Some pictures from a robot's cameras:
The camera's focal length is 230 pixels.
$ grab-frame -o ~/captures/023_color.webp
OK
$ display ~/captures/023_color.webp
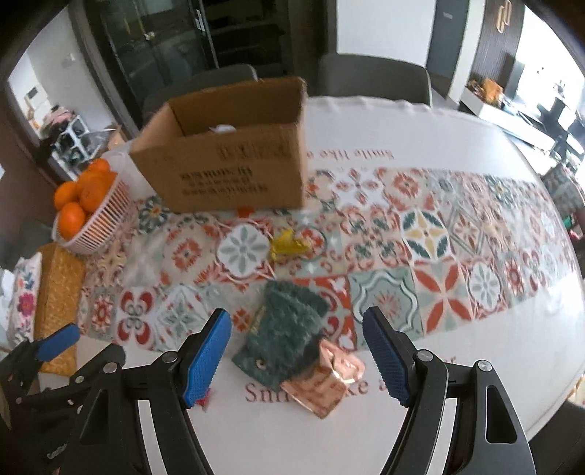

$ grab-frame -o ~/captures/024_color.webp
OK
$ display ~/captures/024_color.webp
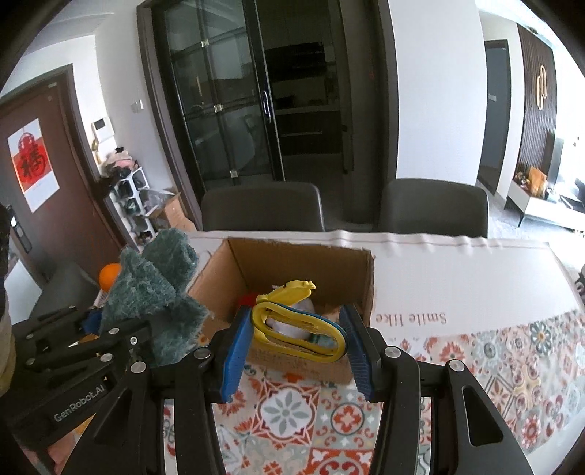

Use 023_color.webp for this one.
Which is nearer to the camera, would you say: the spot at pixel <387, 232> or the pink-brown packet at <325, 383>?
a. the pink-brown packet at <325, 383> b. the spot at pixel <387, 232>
a
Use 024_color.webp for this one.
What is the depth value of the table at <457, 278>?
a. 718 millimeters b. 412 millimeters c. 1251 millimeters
b
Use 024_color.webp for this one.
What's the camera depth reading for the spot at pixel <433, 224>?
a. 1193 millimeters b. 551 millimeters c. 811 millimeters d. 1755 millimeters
b
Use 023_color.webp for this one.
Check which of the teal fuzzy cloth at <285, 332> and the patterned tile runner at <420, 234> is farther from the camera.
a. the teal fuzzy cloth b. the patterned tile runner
b
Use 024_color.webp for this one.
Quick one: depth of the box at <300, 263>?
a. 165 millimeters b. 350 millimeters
b
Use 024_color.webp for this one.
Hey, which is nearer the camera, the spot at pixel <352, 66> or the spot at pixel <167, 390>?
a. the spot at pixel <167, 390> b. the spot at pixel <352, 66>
a
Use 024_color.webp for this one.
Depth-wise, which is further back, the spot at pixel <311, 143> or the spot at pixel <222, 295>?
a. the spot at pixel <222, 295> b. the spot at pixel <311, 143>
b
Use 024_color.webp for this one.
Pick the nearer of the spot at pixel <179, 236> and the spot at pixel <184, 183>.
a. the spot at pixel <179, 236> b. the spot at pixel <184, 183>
a
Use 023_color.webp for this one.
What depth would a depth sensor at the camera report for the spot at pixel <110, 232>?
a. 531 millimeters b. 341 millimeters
b
